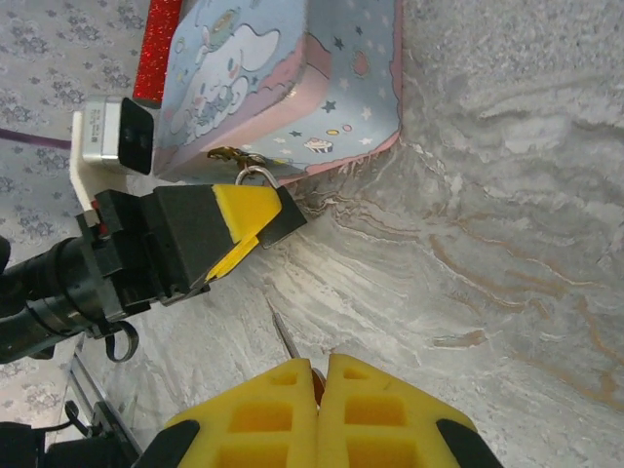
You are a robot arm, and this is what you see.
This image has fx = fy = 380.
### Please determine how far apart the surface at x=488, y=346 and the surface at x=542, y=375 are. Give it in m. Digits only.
0.021

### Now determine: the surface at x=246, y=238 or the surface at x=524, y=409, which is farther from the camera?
surface at x=246, y=238

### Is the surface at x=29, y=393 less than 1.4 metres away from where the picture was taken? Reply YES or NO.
YES

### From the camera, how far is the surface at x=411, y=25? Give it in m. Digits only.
0.219

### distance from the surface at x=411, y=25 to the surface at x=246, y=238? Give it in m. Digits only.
0.155

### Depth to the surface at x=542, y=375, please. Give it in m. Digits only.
0.139

